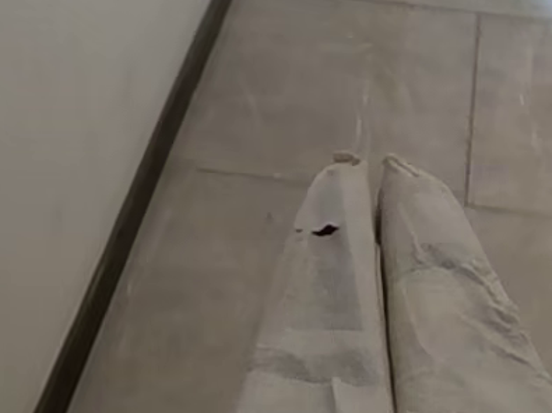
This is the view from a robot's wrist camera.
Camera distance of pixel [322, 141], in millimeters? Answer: 1130
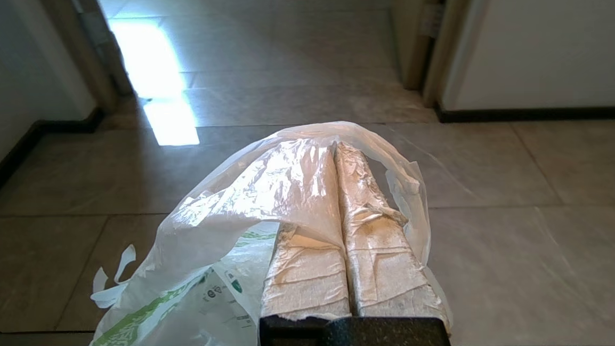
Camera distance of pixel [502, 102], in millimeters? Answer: 1133
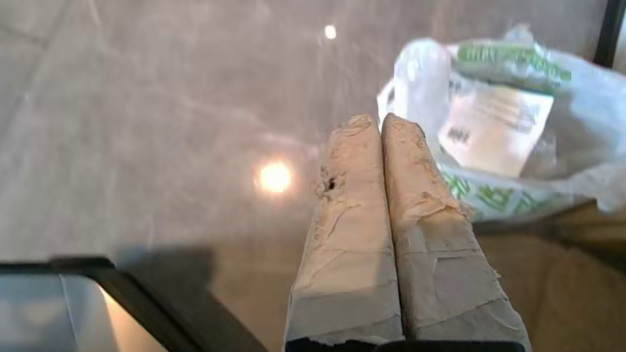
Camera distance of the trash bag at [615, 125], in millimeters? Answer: 440
